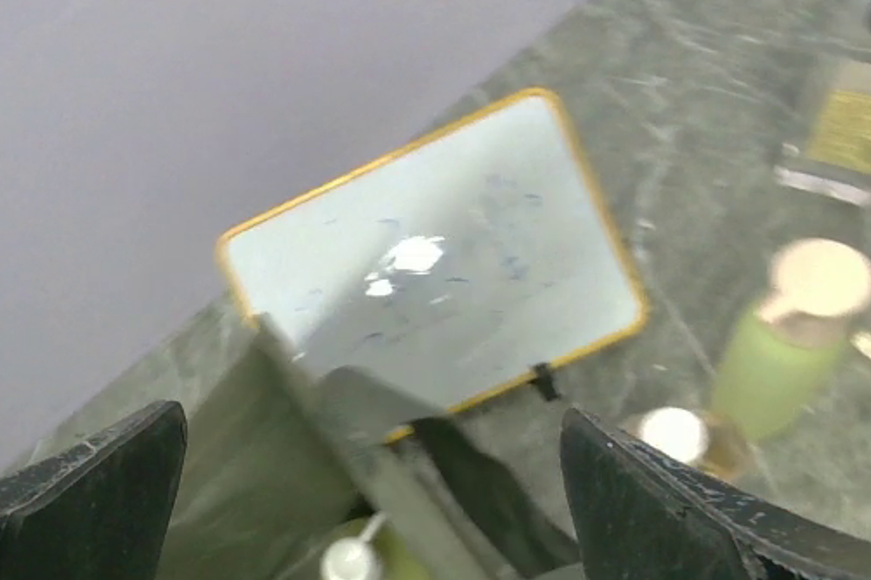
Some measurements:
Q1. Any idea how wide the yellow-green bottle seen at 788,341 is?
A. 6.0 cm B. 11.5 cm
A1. A.

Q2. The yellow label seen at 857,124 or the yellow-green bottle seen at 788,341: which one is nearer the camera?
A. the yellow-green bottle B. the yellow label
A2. A.

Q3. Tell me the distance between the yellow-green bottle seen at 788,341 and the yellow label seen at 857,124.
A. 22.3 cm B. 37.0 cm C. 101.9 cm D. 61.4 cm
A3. A.

